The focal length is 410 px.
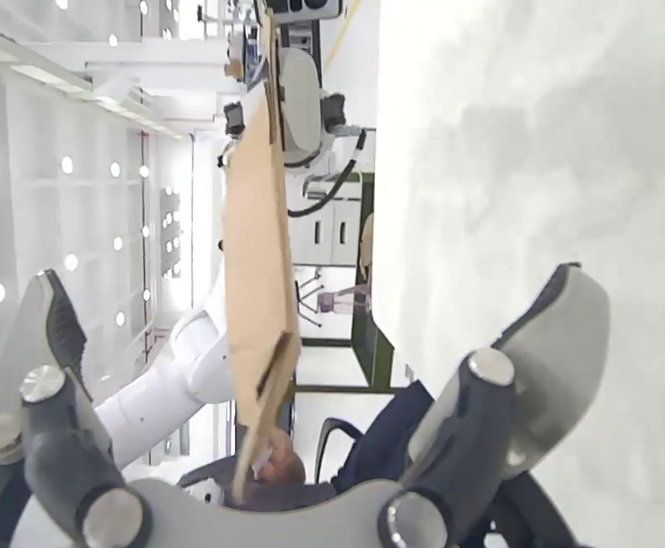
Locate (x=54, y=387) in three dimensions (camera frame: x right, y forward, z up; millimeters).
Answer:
(-55, 73, -23)

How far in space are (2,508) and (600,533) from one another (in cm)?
30.1

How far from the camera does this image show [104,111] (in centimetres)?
576.6

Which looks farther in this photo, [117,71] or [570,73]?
[117,71]

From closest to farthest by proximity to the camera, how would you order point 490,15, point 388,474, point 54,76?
point 490,15, point 388,474, point 54,76

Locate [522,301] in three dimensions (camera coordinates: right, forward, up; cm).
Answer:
(14.1, 31.9, -2.0)

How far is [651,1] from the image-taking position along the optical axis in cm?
19.3

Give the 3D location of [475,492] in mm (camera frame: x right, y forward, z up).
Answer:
(23, 68, -35)

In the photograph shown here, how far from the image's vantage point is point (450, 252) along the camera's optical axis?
1.436 ft

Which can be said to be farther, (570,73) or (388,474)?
(388,474)

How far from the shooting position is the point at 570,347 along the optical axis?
3.45 inches

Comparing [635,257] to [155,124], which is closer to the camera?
[635,257]

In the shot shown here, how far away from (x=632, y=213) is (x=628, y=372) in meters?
0.084

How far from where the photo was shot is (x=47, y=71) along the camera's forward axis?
395.2 cm

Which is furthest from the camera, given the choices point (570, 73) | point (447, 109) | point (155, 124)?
point (155, 124)

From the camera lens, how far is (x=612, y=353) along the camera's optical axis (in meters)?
0.237

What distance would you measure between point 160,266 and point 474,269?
712.3 centimetres

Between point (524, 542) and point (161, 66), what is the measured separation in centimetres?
580.4

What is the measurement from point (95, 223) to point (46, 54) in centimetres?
248.9

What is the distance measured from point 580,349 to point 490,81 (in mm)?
327

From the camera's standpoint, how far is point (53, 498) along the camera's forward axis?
60 millimetres

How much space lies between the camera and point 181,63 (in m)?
4.679

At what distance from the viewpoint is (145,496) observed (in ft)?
0.199
